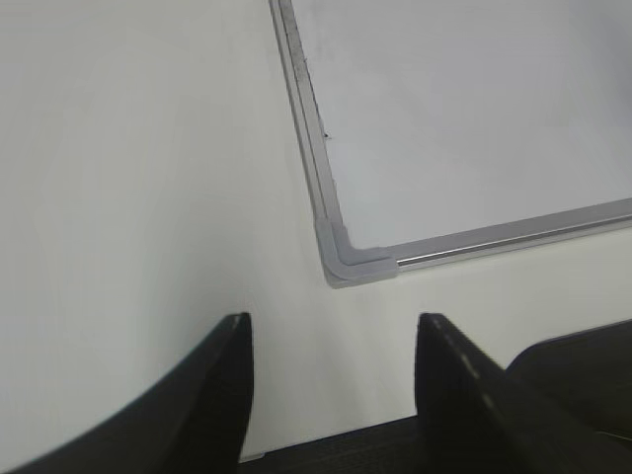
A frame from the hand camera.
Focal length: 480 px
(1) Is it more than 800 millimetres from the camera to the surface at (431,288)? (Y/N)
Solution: N.
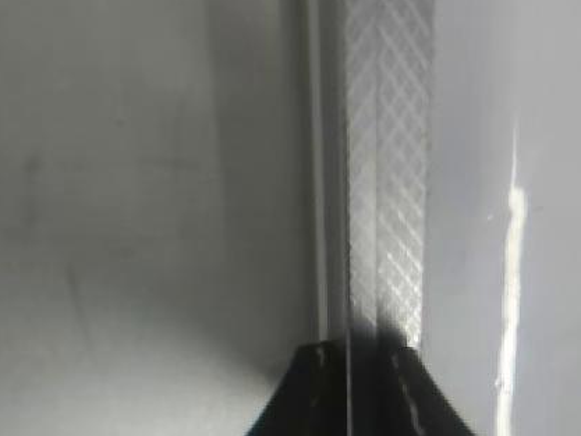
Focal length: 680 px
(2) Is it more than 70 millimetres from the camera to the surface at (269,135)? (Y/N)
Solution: Y.
